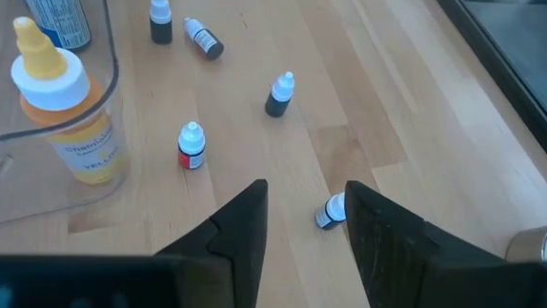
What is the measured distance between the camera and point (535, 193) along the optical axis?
31.8 cm

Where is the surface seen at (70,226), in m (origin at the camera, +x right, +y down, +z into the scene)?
(-0.131, 0.047, 0.201)

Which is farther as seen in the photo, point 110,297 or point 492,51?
point 492,51

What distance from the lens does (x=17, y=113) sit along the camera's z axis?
0.744 feet

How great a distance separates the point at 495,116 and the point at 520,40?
272.3 centimetres

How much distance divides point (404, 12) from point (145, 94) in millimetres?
363

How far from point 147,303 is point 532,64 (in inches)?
117.63

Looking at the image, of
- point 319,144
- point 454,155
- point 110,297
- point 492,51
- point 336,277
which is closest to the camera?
point 110,297

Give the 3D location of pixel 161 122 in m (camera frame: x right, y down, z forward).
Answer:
(-0.091, -0.026, 0.252)

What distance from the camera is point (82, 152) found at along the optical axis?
6.89 inches

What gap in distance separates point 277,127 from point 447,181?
0.569 feet

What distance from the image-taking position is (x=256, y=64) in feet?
1.011

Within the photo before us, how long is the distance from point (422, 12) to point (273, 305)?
43.4 cm

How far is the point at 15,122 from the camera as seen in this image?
223 millimetres

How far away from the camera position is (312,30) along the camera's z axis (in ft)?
1.162

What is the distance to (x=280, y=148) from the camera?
268mm

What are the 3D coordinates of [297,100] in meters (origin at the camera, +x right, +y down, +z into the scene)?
(0.024, -0.052, 0.298)

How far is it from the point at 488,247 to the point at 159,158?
0.292 m

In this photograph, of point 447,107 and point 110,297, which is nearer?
point 110,297

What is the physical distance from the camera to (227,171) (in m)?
0.246

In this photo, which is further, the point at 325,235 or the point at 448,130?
the point at 448,130

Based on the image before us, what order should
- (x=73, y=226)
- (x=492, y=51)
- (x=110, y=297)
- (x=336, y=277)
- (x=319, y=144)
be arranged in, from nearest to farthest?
(x=110, y=297), (x=73, y=226), (x=336, y=277), (x=319, y=144), (x=492, y=51)

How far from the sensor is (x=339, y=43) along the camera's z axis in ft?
1.165
